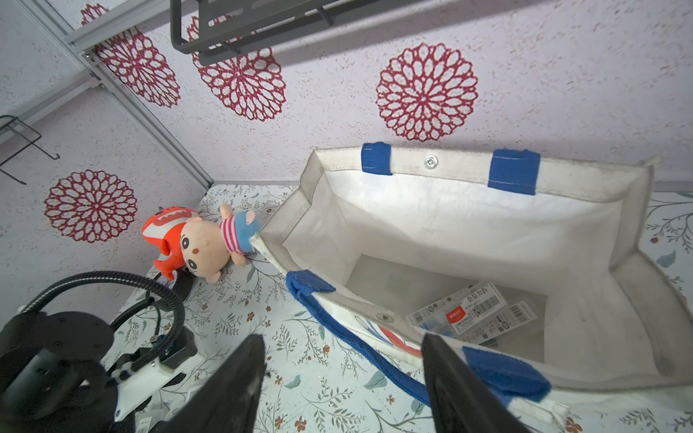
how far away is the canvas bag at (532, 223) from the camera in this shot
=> Maybe 9.0 in.
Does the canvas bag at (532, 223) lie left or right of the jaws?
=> Right!
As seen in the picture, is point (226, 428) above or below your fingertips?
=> Point (226, 428) appears below the fingertips in the picture.
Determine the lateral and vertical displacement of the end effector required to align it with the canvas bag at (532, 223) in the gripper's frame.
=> Go 7.0 in right and 0.9 in down.
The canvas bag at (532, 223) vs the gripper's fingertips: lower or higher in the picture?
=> In the picture, the canvas bag at (532, 223) appears higher than the gripper's fingertips.
